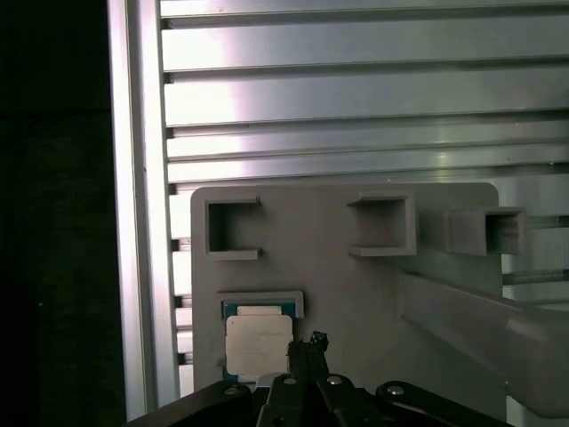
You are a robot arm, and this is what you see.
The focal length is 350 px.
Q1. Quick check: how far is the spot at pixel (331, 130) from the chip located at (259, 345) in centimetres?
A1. Straight-line distance, the spot at pixel (331, 130) to the chip located at (259, 345): 15.6 cm.

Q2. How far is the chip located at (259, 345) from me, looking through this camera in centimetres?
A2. The camera depth at the chip located at (259, 345) is 22.6 cm.

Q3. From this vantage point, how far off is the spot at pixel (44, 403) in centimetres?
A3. The camera sees the spot at pixel (44, 403) at a depth of 105.7 cm.

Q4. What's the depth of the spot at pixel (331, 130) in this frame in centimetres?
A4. The depth of the spot at pixel (331, 130) is 25.4 cm.

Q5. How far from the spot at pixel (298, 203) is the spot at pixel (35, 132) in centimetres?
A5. The vector from the spot at pixel (35, 132) to the spot at pixel (298, 203) has a length of 115.2 cm.

